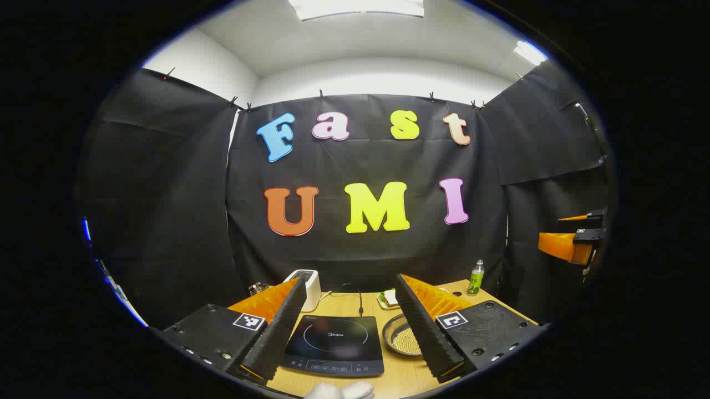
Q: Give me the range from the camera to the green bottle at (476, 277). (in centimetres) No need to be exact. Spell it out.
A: Fifty-five centimetres
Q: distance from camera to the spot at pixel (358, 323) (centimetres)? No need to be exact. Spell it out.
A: Forty-seven centimetres
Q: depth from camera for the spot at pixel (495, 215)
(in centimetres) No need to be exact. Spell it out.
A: Eighty-two centimetres
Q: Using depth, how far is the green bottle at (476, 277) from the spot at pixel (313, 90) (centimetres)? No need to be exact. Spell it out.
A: One hundred eighty-six centimetres
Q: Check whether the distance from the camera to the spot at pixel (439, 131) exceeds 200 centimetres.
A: No
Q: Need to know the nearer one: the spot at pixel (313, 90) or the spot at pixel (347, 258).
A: The spot at pixel (347, 258)
